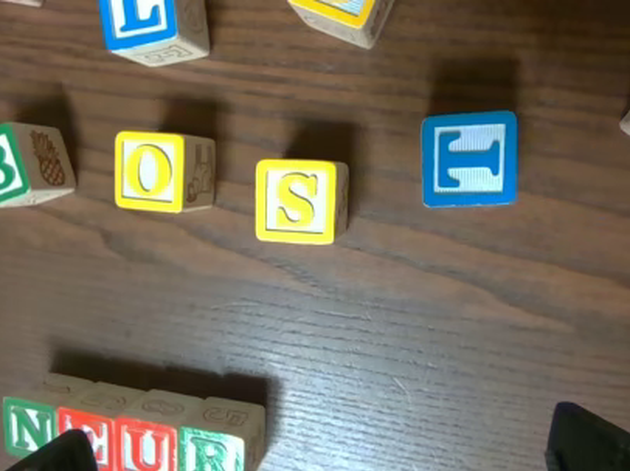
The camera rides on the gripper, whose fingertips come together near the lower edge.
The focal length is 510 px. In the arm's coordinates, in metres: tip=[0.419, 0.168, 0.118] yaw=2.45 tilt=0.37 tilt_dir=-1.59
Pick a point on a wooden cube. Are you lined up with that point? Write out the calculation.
Wooden cube: at (222, 434)
Spot straight below the gripper: (375, 318)
Error right in the image ≈ -0.060 m
Error up in the image ≈ -0.048 m
Image right, in the arm's axes = (cos(yaw), sin(yaw)) = (cos(2.45), sin(2.45)) = (-0.770, 0.638)
Image up, in the arm's axes = (-sin(yaw), cos(yaw)) = (-0.638, -0.770)
Move = error right × image right + error up × image up = -0.060 × (-0.770, 0.638) + (-0.048) × (-0.638, -0.770) = (0.077, -0.001) m
Goal = tip + move = (0.419, 0.168) + (0.077, -0.001) = (0.496, 0.167) m
Distance to move = √(0.077² + (-0.001)²) = 0.077 m
Lined up (within 0.02 m)? 0.077 ≥ 0.02, so no
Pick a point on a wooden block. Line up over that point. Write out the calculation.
Wooden block: at (16, 157)
Spot straight below the gripper: (375, 318)
Error right in the image ≈ -0.147 m
Error up in the image ≈ 0.066 m
Image right, in the arm's axes = (cos(yaw), sin(yaw)) = (cos(2.45), sin(2.45)) = (-0.770, 0.638)
Image up, in the arm's axes = (-sin(yaw), cos(yaw)) = (-0.638, -0.770)
Move = error right × image right + error up × image up = -0.147 × (-0.770, 0.638) + 0.066 × (-0.638, -0.770) = (0.071, -0.145) m
Goal = tip + move = (0.419, 0.168) + (0.071, -0.145) = (0.490, 0.023) m
Distance to move = √(0.071² + (-0.145)²) = 0.161 m
Lined up already (within 0.02 m)? 0.161 ≥ 0.02, so no
